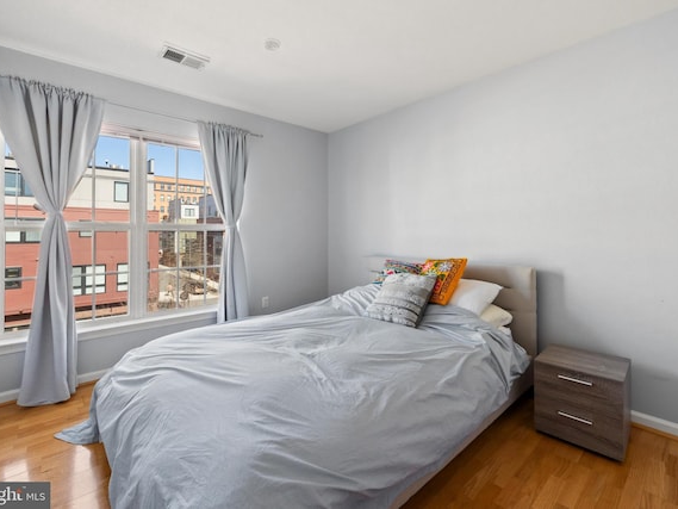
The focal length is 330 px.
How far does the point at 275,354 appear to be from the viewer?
176 centimetres

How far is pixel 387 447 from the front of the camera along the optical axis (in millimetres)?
1194

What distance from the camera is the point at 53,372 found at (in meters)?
2.50

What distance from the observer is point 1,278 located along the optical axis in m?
2.49

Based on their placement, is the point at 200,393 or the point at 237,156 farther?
the point at 237,156

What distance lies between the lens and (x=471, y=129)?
279 centimetres

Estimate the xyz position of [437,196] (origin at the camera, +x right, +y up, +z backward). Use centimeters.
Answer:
(92, 54, -304)

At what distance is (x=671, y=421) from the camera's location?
1929 millimetres

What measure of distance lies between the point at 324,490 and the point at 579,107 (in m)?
2.69

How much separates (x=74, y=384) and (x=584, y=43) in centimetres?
443

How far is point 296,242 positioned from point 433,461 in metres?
2.93

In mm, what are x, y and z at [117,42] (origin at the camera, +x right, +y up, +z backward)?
(-1510, 1450, -2312)

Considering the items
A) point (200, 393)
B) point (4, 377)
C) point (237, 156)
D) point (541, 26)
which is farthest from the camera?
point (237, 156)

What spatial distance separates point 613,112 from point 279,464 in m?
2.70

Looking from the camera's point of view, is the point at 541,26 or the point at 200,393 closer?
the point at 200,393

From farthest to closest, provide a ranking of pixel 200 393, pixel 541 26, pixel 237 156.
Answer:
pixel 237 156 > pixel 541 26 > pixel 200 393

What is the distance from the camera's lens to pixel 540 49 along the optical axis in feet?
7.51

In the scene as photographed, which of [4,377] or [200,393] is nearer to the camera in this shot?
[200,393]

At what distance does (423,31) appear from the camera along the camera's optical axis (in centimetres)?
212

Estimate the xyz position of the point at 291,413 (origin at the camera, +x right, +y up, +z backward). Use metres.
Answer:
(-0.17, -0.59, -1.23)

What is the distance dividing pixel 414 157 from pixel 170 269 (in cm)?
259

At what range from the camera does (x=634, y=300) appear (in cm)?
201

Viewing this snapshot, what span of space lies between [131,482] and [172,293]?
237cm
